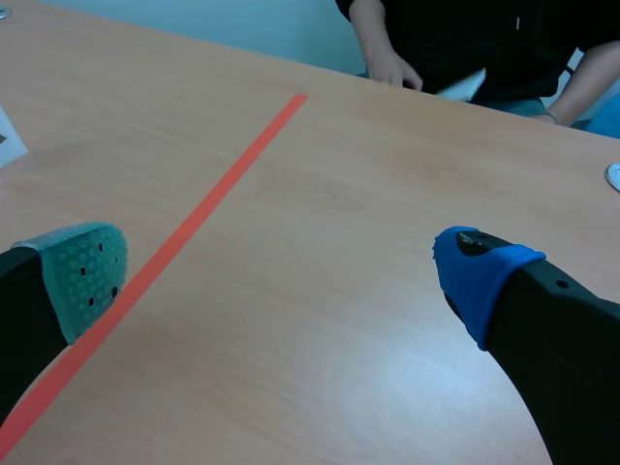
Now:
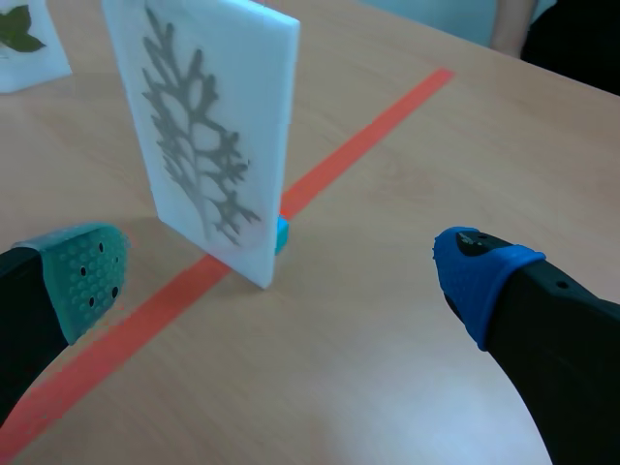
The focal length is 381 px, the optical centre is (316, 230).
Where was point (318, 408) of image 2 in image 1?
[238, 314]
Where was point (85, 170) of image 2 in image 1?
[65, 219]
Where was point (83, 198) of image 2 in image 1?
hidden
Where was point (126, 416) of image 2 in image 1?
[136, 341]
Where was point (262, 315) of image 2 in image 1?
[200, 277]
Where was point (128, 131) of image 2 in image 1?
[85, 186]
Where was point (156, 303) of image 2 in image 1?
[136, 285]
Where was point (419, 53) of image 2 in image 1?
[283, 84]
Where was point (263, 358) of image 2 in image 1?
[204, 298]
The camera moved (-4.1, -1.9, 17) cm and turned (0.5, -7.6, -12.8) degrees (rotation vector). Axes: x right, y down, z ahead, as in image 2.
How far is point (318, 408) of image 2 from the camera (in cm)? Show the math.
Same point in image 1: (238, 314)
Lens distortion: small
Without the rotation = (238, 314) rotated by (-0.5, 7.6, 12.8) degrees = (272, 302)
Parallax in y = 302 - 408 = -106 px
Pixels from centre = 302 - 230 = 72 px
Depth = (focal length · move down - pixels from centre · move ahead) / parallax = (381 · (-1.9) - 72 · 17) / (-106) = (-723.9 - 1224) / (-106) = -1947.9 / (-106) = 18.4 cm
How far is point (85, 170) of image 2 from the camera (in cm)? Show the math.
Same point in image 1: (65, 219)
Lens distortion: small
Without the rotation = (65, 219) rotated by (-0.5, 7.6, 12.8) degrees = (139, 177)
Parallax in x = 139 - 85 = 54 px
Pixels from centre = 139 - 316 = -177 px
Depth = (focal length · move right - pixels from centre · move ahead) / parallax = (381 · (-4.1) - (-177) · 17) / 54 = (-1562.1 - (-3009)) / 54 = 1446.9 / 54 = 26.8 cm
